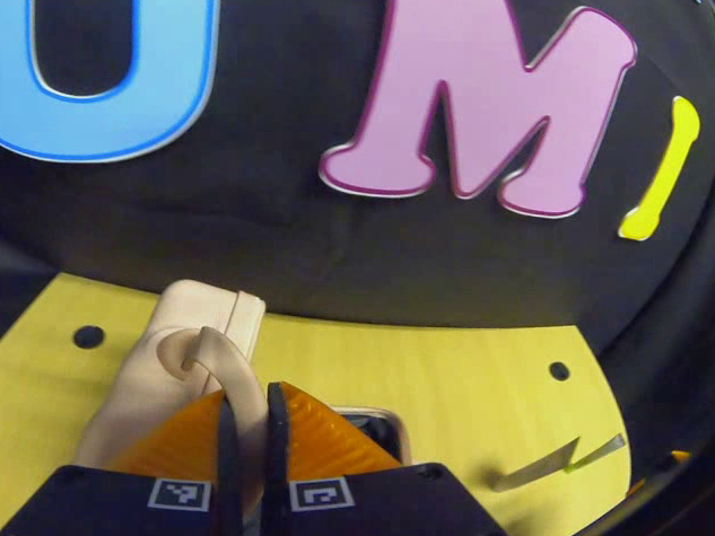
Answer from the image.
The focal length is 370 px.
Depth-wise, which is further back, pixel <106, 52> or pixel <206, 256>? Pixel <206, 256>.
Which has the larger depth value, pixel <438, 334> or pixel <209, 192>? Pixel <438, 334>.
what is distance between pixel <179, 221> and pixel <15, 332> 396 mm.
